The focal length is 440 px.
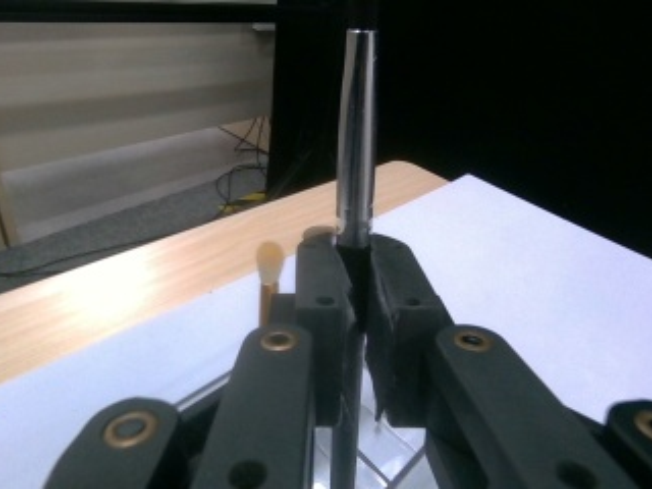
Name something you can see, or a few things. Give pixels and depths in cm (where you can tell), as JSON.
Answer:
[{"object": "tan-tipped stick", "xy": [267, 267], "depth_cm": 14.8}, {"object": "pen", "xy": [355, 133]}]

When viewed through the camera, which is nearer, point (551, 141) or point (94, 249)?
point (551, 141)

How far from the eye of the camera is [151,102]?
1.413 meters

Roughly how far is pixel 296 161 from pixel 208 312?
3.960 feet

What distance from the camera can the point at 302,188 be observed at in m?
1.540

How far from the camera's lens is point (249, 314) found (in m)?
0.311

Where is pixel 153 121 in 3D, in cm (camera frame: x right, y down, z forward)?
(-57.6, -41.2, 145.1)

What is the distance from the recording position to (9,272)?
1.250 m

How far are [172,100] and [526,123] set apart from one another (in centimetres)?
108.8

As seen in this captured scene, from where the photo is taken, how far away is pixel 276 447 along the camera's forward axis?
0.050 m

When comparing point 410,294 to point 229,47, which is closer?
point 410,294

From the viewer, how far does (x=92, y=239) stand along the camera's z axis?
144.1cm

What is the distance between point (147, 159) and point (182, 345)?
1.625m

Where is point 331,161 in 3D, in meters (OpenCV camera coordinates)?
(0.016, -0.278, 1.493)

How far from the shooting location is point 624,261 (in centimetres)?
46.1

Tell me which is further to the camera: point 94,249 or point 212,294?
point 94,249

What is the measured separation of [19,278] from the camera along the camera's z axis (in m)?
1.241

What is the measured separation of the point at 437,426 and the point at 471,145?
3.801ft
